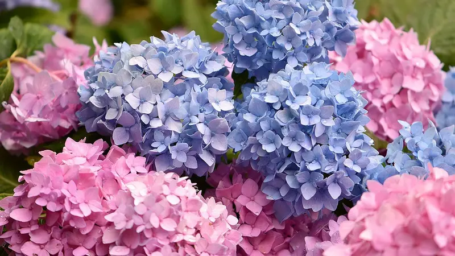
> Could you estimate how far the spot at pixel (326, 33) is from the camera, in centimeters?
Close to 76.4 cm.
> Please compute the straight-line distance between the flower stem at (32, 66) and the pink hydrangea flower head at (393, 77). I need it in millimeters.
It's about 404 mm.
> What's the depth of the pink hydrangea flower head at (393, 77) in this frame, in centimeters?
It's about 84.5 cm away.
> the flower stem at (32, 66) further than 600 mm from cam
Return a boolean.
True
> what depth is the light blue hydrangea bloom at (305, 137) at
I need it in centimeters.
Close to 70.6 cm.
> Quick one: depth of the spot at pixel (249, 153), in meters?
The spot at pixel (249, 153) sits about 0.727 m away.
